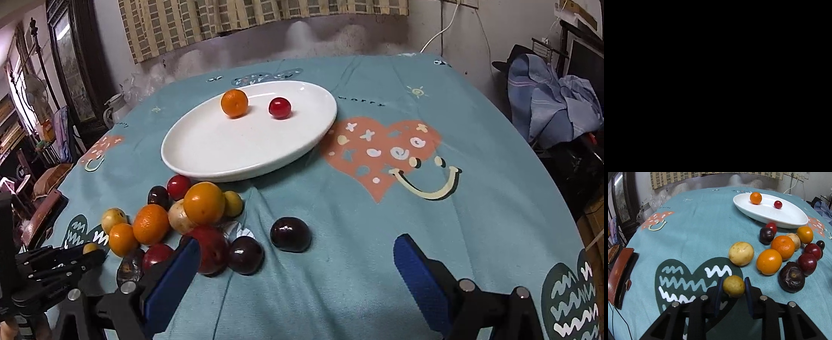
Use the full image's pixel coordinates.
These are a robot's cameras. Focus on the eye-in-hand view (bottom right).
(1) Would you mind estimating how wide the larger yellow fruit at (741,253) is? I need it in cm.
Solution: 3.6 cm
(2) Which is farther away in this picture, the small red fruit at (778,204) or the larger yellow fruit at (741,253)?
Solution: the small red fruit
(3) Which object has the greater depth, the white oval plate at (788,218) or the small yellow fruit at (734,286)?
Solution: the white oval plate
